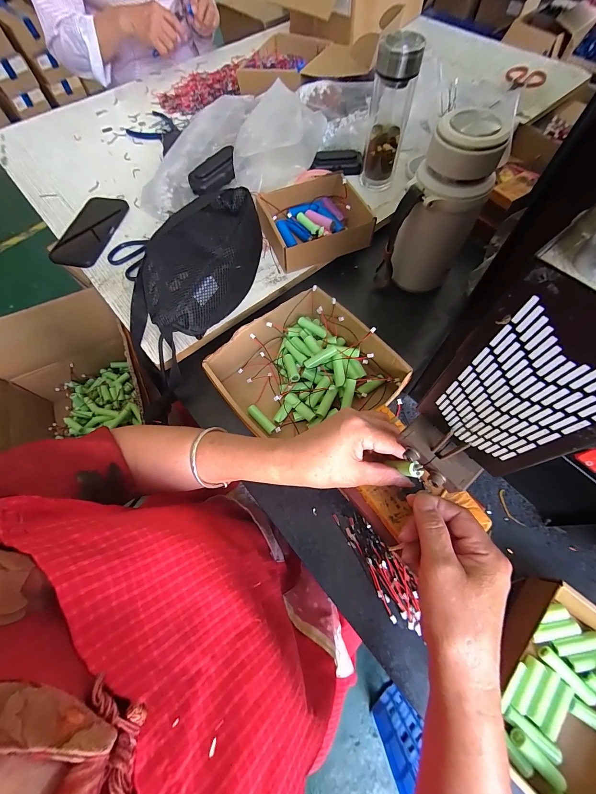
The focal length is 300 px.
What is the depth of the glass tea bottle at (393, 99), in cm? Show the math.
Edge pixels: (405, 30), (369, 187)
Real span: about 27.1 cm
Apparent span = sqrt((405 - 369)^2 + (187 - 30)^2) = 161 px
Distance from the camera = focal length * real span / apparent span = 300 * 27.1 / 161 = 50.5 cm
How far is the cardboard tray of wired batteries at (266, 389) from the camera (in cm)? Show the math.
Edge pixels: (247, 428), (372, 329)
Real span: about 22.5 cm
Apparent span = sqrt((372 - 247)^2 + (428 - 329)^2) = 159 px
Distance from the camera = focal length * real span / apparent span = 300 * 22.5 / 159 = 42.5 cm
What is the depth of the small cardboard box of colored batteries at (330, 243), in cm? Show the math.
Edge pixels: (265, 237), (367, 205)
Real span: about 18.1 cm
Apparent span = sqrt((367 - 265)^2 + (237 - 205)^2) = 107 px
Distance from the camera = focal length * real span / apparent span = 300 * 18.1 / 107 = 50.7 cm
